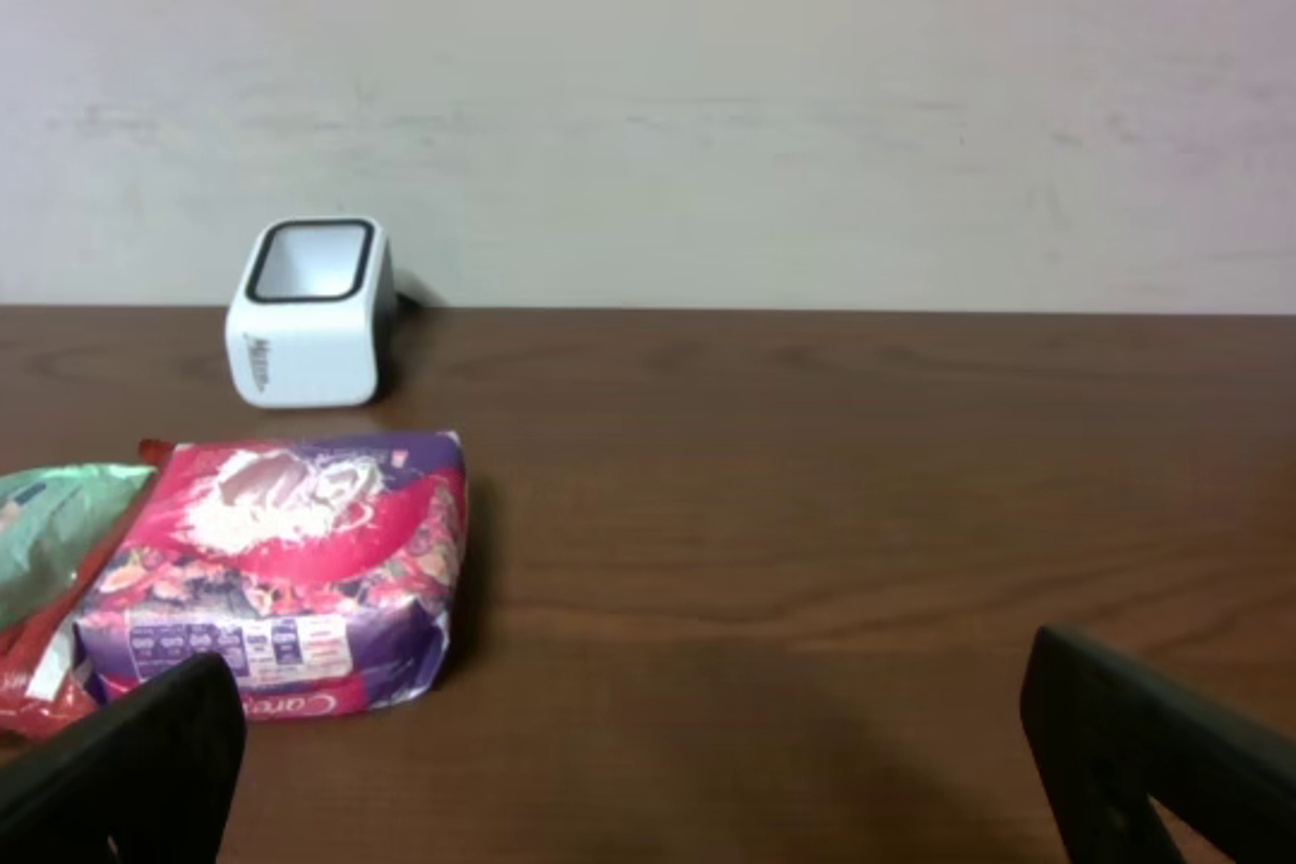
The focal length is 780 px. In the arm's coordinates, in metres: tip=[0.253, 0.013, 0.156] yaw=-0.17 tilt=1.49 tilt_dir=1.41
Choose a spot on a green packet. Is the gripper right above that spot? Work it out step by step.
Green packet: at (42, 512)
Going straight down, the gripper lands: below the image
Error right in the image ≈ -0.251 m
Error up in the image ≈ 0.202 m
Image right, in the arm's axes = (cos(yaw), sin(yaw)) = (cos(-0.17), sin(-0.17)) = (0.986, -0.169)
Image up, in the arm's axes = (-sin(yaw), cos(yaw)) = (0.169, 0.986)
Move = error right × image right + error up × image up = -0.251 × (0.986, -0.169) + 0.202 × (0.169, 0.986) = (-0.213, 0.242) m
Goal = tip + move = (0.253, 0.013) + (-0.213, 0.242) = (0.040, 0.255) m
Length of the move = √((-0.213)² + 0.242²) = 0.322 m
Lined up (within 0.02 m)? 0.322 ≥ 0.02, so no
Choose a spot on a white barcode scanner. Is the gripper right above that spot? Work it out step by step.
White barcode scanner: at (310, 315)
Going straight down, the gripper lands: below the image
Error right in the image ≈ -0.186 m
Error up in the image ≈ 0.367 m
Image right, in the arm's axes = (cos(yaw), sin(yaw)) = (cos(-0.17), sin(-0.17)) = (0.986, -0.169)
Image up, in the arm's axes = (-sin(yaw), cos(yaw)) = (0.169, 0.986)
Move = error right × image right + error up × image up = -0.186 × (0.986, -0.169) + 0.367 × (0.169, 0.986) = (-0.121, 0.393) m
Goal = tip + move = (0.253, 0.013) + (-0.121, 0.393) = (0.132, 0.406) m
Length of the move = √((-0.121)² + 0.393²) = 0.411 m
Lined up (within 0.02 m)? 0.411 ≥ 0.02, so no
